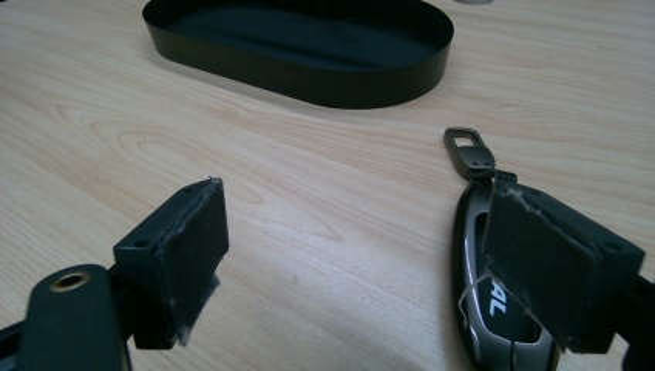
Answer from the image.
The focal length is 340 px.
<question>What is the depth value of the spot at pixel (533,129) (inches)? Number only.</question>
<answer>8.6</answer>
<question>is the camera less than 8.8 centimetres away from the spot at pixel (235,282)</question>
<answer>nope</answer>
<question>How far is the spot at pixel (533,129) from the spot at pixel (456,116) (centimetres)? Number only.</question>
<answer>4.9</answer>
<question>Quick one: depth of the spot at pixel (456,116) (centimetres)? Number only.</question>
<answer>23.1</answer>
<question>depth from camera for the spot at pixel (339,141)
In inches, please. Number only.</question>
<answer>8.5</answer>
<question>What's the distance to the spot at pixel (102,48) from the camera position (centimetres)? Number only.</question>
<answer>33.0</answer>
